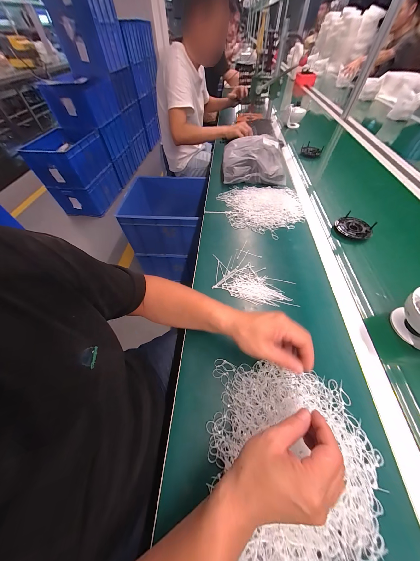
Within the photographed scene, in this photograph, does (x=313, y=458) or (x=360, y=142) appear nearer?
(x=313, y=458)

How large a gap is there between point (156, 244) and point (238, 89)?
106.9 centimetres

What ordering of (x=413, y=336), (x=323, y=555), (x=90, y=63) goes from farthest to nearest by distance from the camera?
(x=90, y=63)
(x=413, y=336)
(x=323, y=555)

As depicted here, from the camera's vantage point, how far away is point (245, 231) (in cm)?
57.3

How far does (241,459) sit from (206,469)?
0.099 metres

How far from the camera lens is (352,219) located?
0.574 metres

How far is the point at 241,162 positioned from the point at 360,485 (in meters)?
0.867

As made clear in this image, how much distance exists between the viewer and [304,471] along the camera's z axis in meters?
0.177

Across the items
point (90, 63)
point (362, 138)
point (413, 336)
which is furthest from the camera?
point (90, 63)

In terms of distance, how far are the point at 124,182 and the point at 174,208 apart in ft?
3.923

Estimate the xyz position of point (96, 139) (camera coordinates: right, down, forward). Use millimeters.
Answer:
(-1016, -1264, 1611)

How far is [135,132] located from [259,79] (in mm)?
1812

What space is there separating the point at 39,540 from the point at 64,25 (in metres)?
2.582

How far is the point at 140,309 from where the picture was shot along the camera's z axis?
378 mm

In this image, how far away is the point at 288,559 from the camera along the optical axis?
20.8 cm

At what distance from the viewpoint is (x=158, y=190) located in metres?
1.381

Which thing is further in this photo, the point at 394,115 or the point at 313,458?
the point at 394,115

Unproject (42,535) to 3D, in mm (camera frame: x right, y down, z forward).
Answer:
(-147, 222, 157)

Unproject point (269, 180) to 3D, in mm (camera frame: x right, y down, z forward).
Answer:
(236, -391, 706)

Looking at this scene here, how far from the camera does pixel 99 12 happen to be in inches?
51.99

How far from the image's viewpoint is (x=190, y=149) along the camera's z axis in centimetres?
113.1

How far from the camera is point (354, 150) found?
111.4 centimetres

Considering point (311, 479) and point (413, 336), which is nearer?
point (311, 479)
